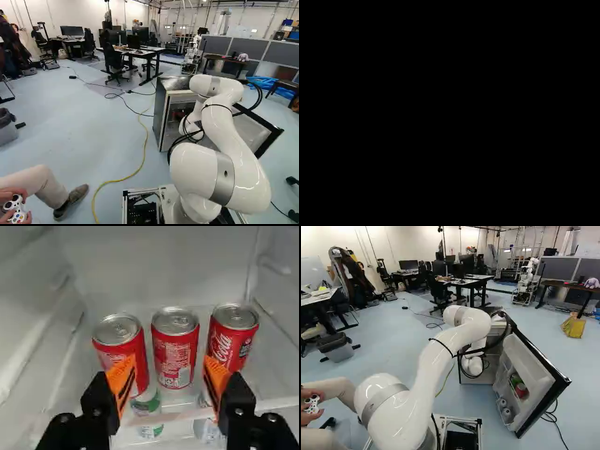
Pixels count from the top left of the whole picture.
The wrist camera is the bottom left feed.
The mid can seen at (174,349) has a depth from the camera of 22.1 cm.
The mid can seen at (174,349) is roughly 5.3 cm across.
